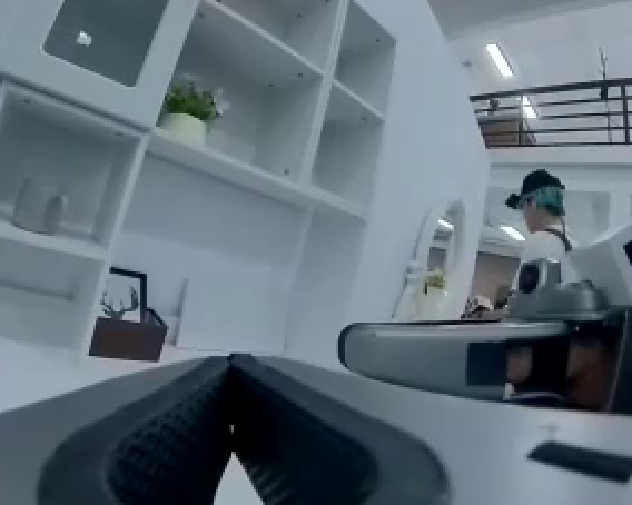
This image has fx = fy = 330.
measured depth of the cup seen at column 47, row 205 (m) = 0.463
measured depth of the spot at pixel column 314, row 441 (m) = 0.081
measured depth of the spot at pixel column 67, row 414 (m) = 0.066
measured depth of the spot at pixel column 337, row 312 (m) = 1.080
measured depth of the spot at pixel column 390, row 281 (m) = 1.662
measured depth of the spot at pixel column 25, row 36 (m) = 0.330
